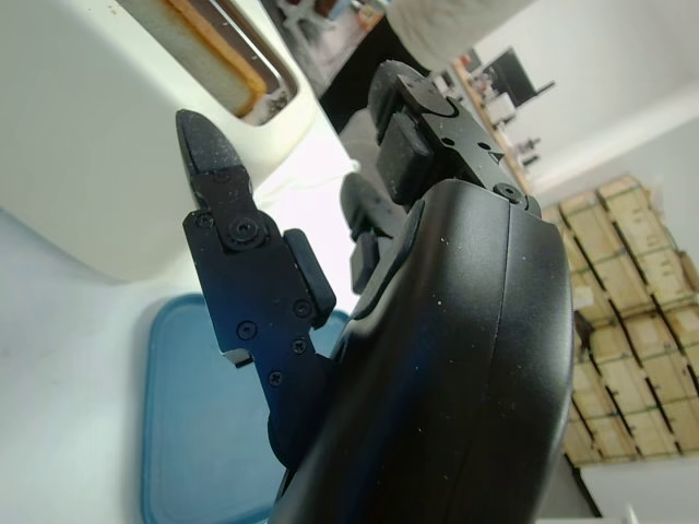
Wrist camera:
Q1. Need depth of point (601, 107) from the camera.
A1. 9 feet.

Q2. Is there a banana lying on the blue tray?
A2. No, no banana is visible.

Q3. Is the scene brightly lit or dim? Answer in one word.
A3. Bright

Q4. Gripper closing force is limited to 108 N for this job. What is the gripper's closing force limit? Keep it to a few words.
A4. 108 N

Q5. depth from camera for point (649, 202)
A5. 8 feet.

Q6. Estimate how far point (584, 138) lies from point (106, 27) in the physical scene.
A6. 12 feet.

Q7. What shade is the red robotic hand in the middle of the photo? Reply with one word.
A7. Black

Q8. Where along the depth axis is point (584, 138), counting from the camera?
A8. 9 feet.

